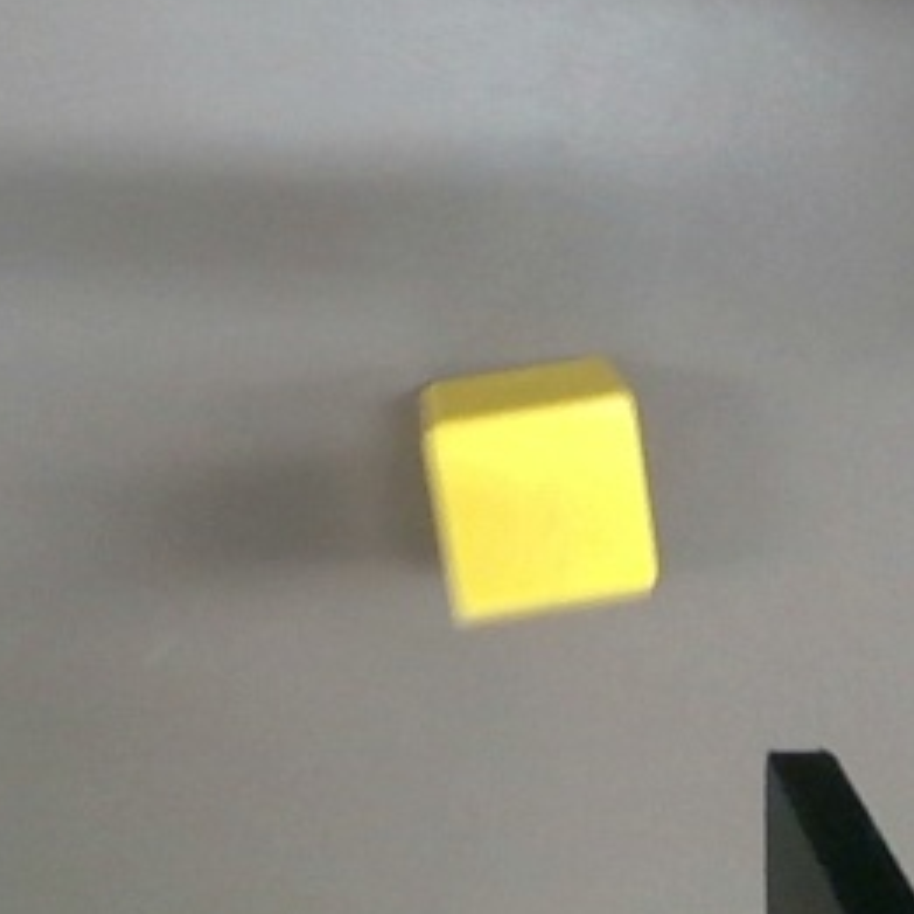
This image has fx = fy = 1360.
Prompt: Does the block have a width larger than 2 cm? (Y/N)
Response: Y.

